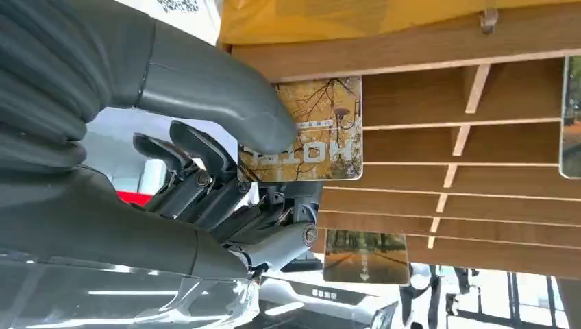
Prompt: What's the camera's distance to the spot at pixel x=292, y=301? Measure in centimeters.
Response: 791.7 cm

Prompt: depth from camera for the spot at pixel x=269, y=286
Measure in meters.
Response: 8.135 m

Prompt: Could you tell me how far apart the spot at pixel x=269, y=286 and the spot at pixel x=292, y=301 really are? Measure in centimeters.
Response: 73.1 cm

